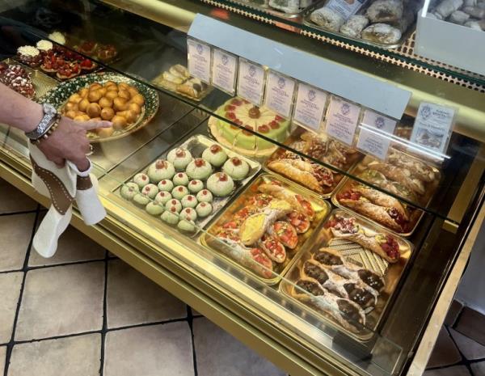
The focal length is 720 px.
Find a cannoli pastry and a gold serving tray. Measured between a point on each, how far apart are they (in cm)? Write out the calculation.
Cannoli pastry: pixel (330, 303), depth ≈ 145.2 cm
Gold serving tray: pixel (359, 260), depth ≈ 158.4 cm
Difference across the image ≈ 10.9 cm
Depth difference = 158.4 − 145.2 = 13.2 cm
Distance = √(difference across the image² + depth difference²) = √(10.9² + 13.2²) = 17.1 cm
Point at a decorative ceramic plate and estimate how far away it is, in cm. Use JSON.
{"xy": [102, 78], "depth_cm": 210.9}
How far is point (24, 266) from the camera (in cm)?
205.5
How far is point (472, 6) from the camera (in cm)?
121.2
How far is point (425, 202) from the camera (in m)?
1.377
